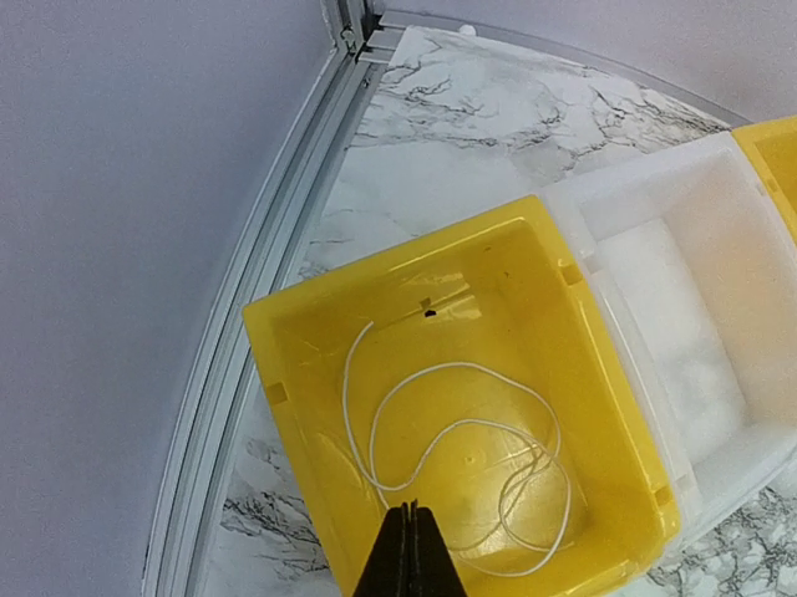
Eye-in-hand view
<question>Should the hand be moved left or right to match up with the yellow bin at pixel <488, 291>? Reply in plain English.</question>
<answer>I'm going with right.</answer>
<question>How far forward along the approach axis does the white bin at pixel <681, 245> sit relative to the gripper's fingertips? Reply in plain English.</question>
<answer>Close to 5.9 inches.</answer>
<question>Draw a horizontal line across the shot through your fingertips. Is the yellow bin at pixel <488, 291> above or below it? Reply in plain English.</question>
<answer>In the shot, the yellow bin at pixel <488, 291> is above the fingertips.</answer>
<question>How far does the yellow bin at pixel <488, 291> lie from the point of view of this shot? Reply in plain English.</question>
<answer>8.5 inches or so.</answer>
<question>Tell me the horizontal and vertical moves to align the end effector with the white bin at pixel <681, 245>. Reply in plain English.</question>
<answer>Translate 6.5 inches to the right and 1.2 inches up.</answer>
